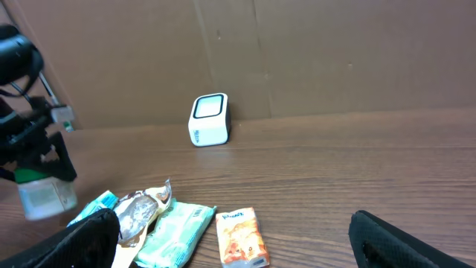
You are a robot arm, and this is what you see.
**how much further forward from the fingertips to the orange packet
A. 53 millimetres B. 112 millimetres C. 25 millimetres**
B

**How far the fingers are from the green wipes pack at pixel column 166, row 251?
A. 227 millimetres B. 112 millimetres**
A

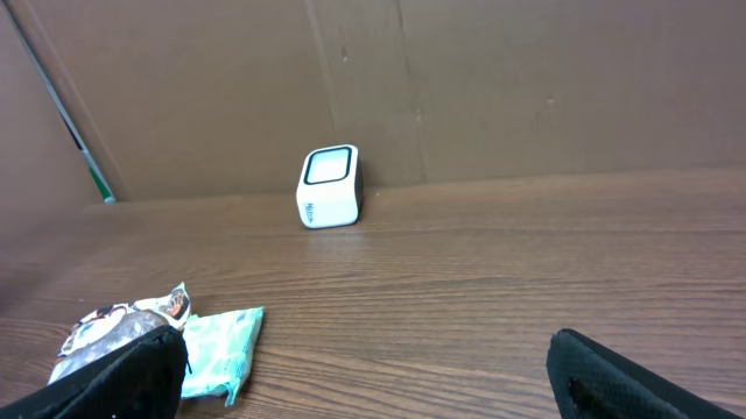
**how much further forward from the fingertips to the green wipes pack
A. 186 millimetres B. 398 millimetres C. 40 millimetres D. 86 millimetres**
A

